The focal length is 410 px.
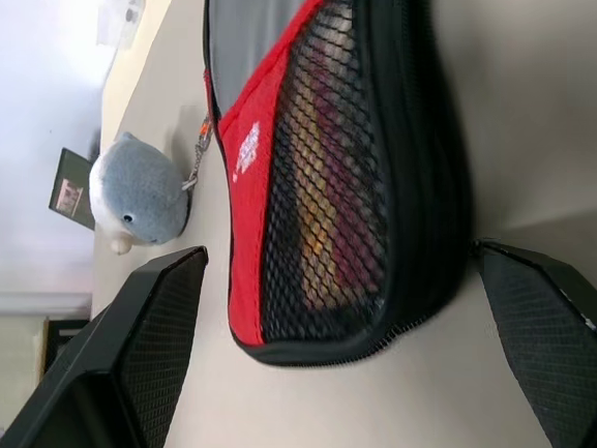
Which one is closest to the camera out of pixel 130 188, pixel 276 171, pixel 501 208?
pixel 501 208

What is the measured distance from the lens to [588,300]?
0.230 feet

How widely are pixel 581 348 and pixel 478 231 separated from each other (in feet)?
0.155

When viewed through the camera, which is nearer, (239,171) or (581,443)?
(581,443)

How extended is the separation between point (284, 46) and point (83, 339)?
0.420ft

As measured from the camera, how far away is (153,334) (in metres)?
0.070

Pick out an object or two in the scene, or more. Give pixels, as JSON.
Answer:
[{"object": "table tennis paddle", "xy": [323, 202]}]

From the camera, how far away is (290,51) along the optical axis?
14.9cm

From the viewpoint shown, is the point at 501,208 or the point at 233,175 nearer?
the point at 501,208

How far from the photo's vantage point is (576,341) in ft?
0.222

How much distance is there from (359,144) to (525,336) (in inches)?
2.35

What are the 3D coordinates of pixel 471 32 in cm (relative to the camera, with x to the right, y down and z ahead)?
(5.0, -5.5, 11.8)

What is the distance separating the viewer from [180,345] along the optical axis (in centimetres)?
8.4

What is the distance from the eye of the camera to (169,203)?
0.298 meters

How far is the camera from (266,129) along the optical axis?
164 mm

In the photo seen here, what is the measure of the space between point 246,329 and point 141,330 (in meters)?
0.109

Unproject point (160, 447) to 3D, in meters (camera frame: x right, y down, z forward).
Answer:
(-0.025, 0.040, 0.072)

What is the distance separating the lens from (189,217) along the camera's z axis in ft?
1.054
